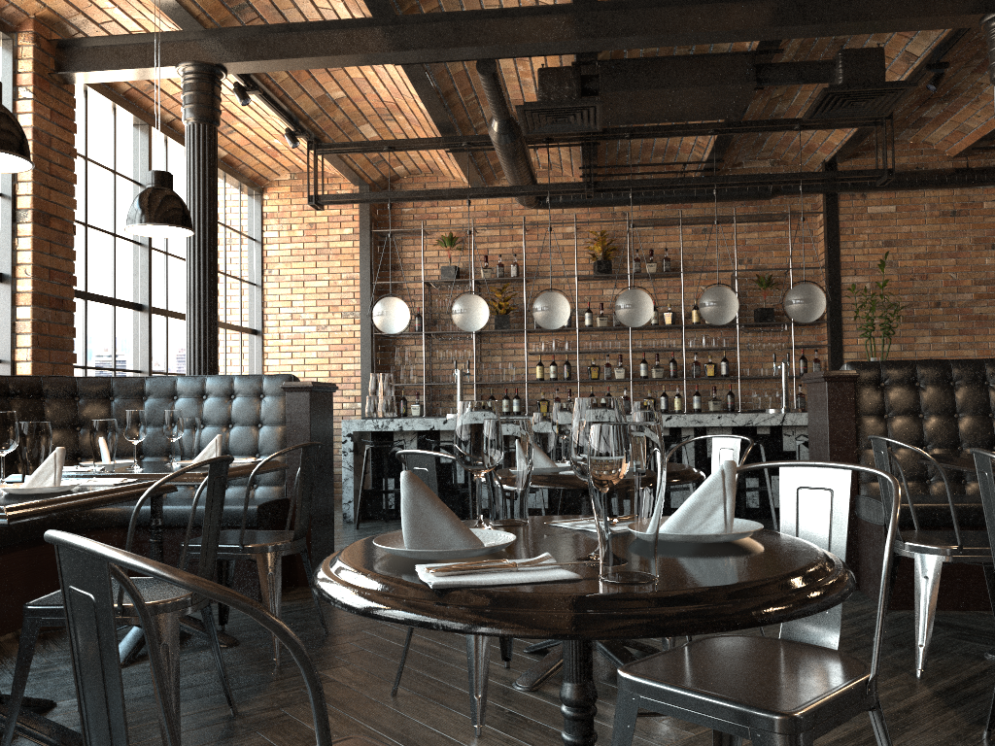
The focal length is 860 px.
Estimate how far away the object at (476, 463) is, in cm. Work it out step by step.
Edge pixels: (476, 404), (476, 523)
True size ≈ 22.1 cm
Size in pixels = 523 − 404 = 119 px
Depth = focal length × true size ÷ size in pixels = 860 × 22.1 ÷ 119 = 159.7 cm
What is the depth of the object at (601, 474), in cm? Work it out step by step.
Edge pixels: (601, 407), (601, 574)
True size ≈ 25.0 cm
Size in pixels = 574 − 407 = 167 px
Depth = focal length × true size ÷ size in pixels = 860 × 25.0 ÷ 167 = 128.7 cm
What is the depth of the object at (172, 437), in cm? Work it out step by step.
Edge pixels: (173, 409), (173, 466)
True size ≈ 25.4 cm
Size in pixels = 466 − 409 = 57 px
Depth = focal length × true size ÷ size in pixels = 860 × 25.4 ÷ 57 = 383.2 cm
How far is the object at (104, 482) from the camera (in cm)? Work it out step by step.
Edge pixels: (62, 481), (137, 481)
True size ≈ 25.1 cm
Size in pixels = 137 − 62 = 75 px
Depth = focal length × true size ÷ size in pixels = 860 × 25.1 ÷ 75 = 287.8 cm
